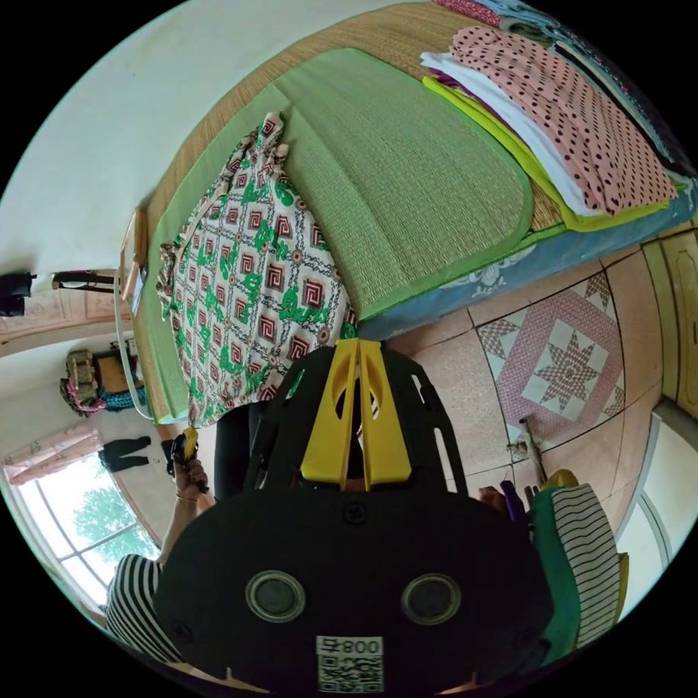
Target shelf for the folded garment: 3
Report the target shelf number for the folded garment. Shelf 3
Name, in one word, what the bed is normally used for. Sleeping
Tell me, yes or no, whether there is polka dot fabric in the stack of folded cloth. Yes, there is.
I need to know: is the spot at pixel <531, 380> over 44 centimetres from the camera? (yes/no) yes
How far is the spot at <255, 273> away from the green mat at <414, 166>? 33.0 centimetres
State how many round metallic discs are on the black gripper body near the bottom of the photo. Two discs
